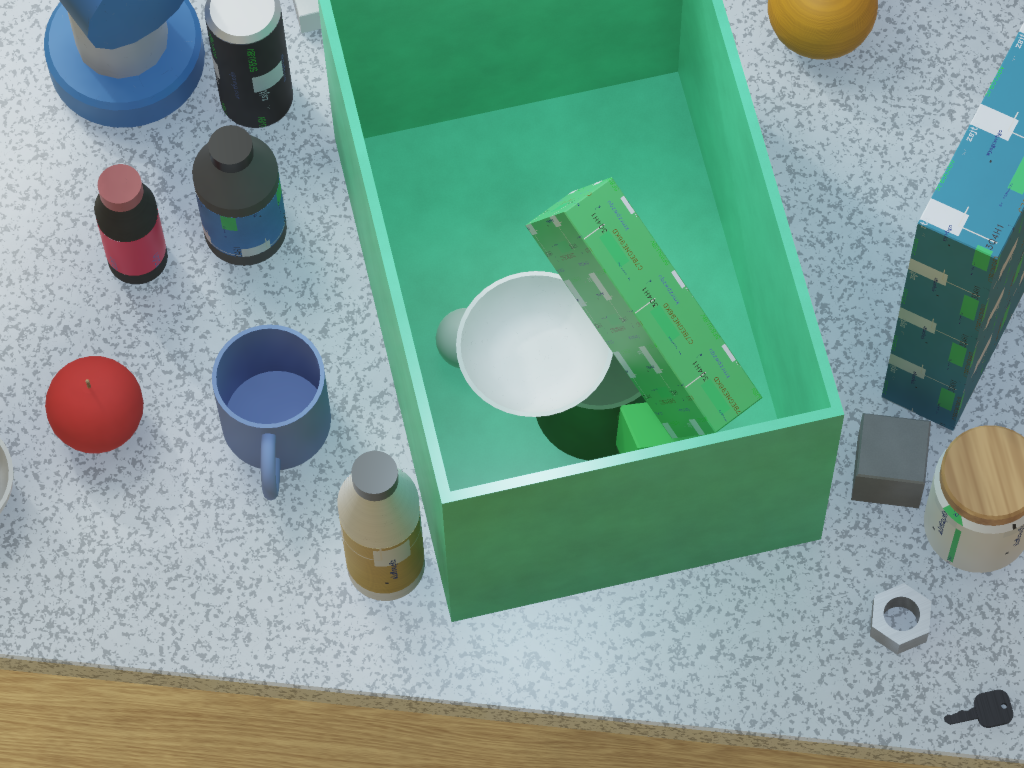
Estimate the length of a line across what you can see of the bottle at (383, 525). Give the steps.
True size ≈ 5.2 cm
Edge pixels: (341, 530), (420, 521)
Apparent size = √((420 - 341)² + (530 - 521)²) = 80 px
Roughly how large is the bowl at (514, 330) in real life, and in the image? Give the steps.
True size ≈ 10.0 cm
Edge pixels: (485, 288), (568, 408)
Apparent size = √((568 - 485)² + (408 - 288)²) = 146 px
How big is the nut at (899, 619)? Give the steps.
True size ≈ 4.7 cm
Edge pixels: (898, 653), (902, 584)
Apparent size = √((902 - 898)² + (653 - 584)²) = 69 px
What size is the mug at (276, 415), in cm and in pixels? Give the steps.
True size ≈ 10.3 cm
Edge pixels: (256, 326), (288, 468)
Apparent size = √((288 - 256)² + (468 - 326)²) = 146 px
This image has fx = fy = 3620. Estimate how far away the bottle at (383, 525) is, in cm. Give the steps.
Depth = focal length × true size / apparent size = 3620 × 5.2 / 80 = 235.3 cm
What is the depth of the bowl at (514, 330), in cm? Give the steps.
Depth = focal length × true size / apparent size = 3620 × 10.0 / 146 = 247.9 cm
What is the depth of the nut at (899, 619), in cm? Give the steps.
Depth = focal length × true size / apparent size = 3620 × 4.7 / 69 = 246.6 cm
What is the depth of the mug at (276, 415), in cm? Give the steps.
Depth = focal length × true size / apparent size = 3620 × 10.3 / 146 = 255.4 cm
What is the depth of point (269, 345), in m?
2.490
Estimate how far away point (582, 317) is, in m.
2.427
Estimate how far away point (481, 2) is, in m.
2.463
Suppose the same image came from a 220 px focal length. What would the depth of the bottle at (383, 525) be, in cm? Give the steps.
Depth = focal length × true size / apparent size = 220 × 5.2 / 80 = 14.3 cm
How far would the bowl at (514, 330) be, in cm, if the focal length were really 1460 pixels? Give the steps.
Depth = focal length × true size / apparent size = 1460 × 10.0 / 146 = 100.0 cm
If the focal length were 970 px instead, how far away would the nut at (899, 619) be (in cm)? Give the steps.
Depth = focal length × true size / apparent size = 970 × 4.7 / 69 = 66.1 cm
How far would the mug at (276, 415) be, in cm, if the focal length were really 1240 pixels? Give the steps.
Depth = focal length × true size / apparent size = 1240 × 10.3 / 146 = 87.5 cm
